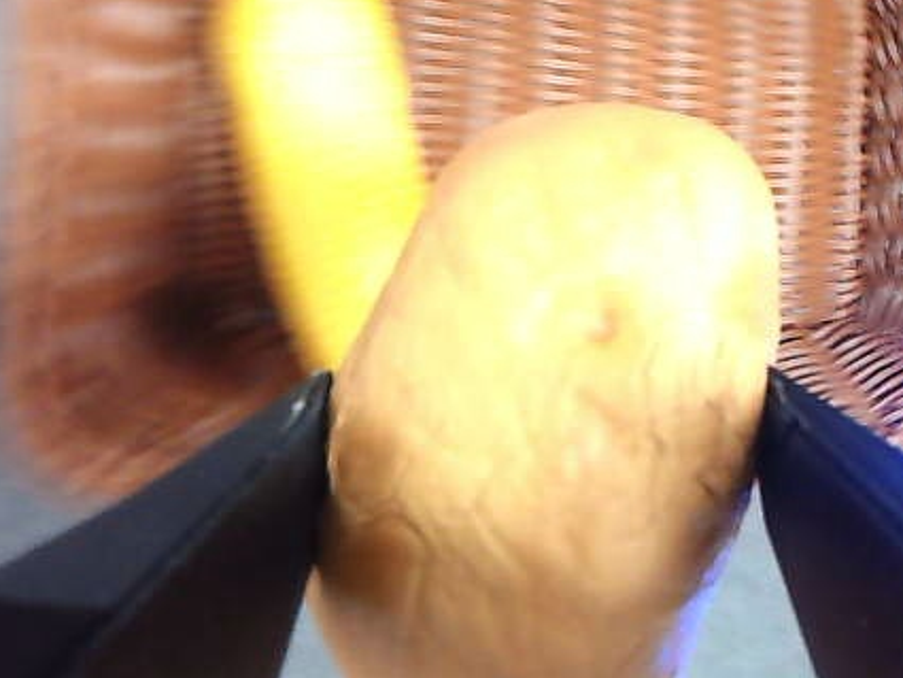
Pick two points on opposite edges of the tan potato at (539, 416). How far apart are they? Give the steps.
True size ≈ 4.9 cm
Edges: (339, 378), (748, 456)
Apparent size = √((748 − 339)² + (456 − 378)²) = 416 px
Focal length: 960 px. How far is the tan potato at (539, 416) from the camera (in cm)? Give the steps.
Depth = focal length × true size ÷ apparent size = 960 × 4.9 ÷ 416 = 11.3 cm
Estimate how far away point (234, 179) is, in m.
0.327
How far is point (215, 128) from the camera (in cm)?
32.9
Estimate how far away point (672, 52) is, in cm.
34.4
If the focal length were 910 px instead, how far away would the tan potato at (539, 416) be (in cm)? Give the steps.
Depth = focal length × true size ÷ apparent size = 910 × 4.9 ÷ 416 = 10.7 cm
